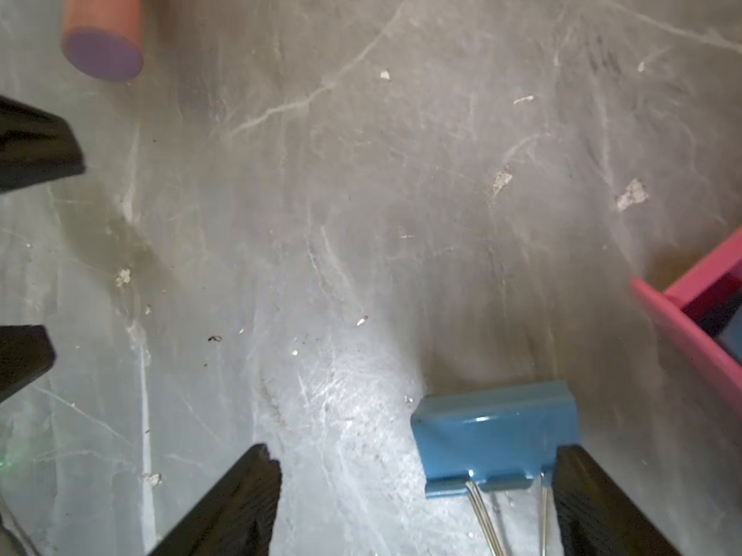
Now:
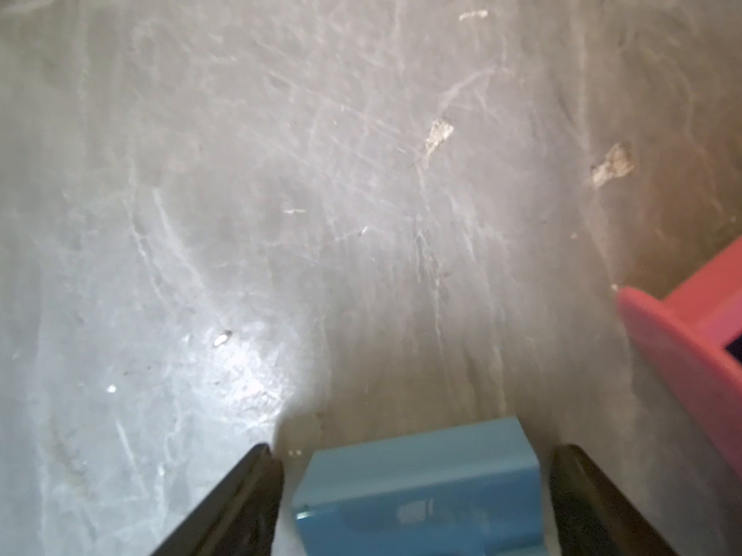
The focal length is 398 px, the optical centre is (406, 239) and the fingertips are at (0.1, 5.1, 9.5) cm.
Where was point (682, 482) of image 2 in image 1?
[707, 440]
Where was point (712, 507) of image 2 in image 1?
[737, 462]
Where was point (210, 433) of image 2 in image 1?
[354, 384]
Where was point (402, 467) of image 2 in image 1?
[481, 406]
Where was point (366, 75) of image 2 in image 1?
[452, 146]
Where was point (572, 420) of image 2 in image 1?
[611, 385]
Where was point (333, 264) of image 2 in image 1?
[432, 270]
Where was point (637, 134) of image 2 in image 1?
[650, 171]
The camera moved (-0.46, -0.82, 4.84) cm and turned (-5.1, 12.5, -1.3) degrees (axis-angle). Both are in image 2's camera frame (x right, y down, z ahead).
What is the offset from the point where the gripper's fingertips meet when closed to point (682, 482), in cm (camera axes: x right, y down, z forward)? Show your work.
Same point in image 1: (707, 440)
Lens distortion: small
Corrected for the turn = (707, 440) rotated by (5.1, -12.5, 1.3) degrees = (577, 381)
Parallax in x = 577 − 682 = -105 px
Pixels from centre = 577 − 406 = 171 px
Depth = (focal length × move right − pixels from centre × move ahead) ÷ parallax = (398 × (-0.46) − 171 × 4.84) ÷ (-105) = (-183.08 − 827.64) ÷ (-105) = -1010.72 ÷ (-105) = 9.6 cm
Right of the camera ≈ 6.7 cm
Down from the camera ≈ 5.5 cm
Offset = (right, down, depth) − fingertips = (6.7, 5.5, 9.6) − (0.1, 5.1, 9.5) = (6.6, 0.4, 0.1) cm
Between the fingers? no
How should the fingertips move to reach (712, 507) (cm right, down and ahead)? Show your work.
Same point in image 1: (737, 462)
Lens distortion: small
Corrected for the turn = (737, 462) rotated by (5.1, -12.5, 1.3) degrees = (598, 397)
Parallax in x = 598 − 712 = -114 px
Pixels from centre = 598 − 406 = 192 px
Depth = (focal length × move right − pixels from centre × move ahead) ÷ parallax = (398 × (-0.46) − 192 × 4.84) ÷ (-114) = (-183.08 − 929.28) ÷ (-114) = -1112.36 ÷ (-114) = 9.8 cm
Right of the camera ≈ 7.5 cm
Down from the camera ≈ 6.2 cm
Offset = (right, down, depth) − fingertips = (7.5, 6.2, 9.8) − (0.1, 5.1, 9.5) = (7.4, 1.1, 0.3) cm
Between the fingers? no
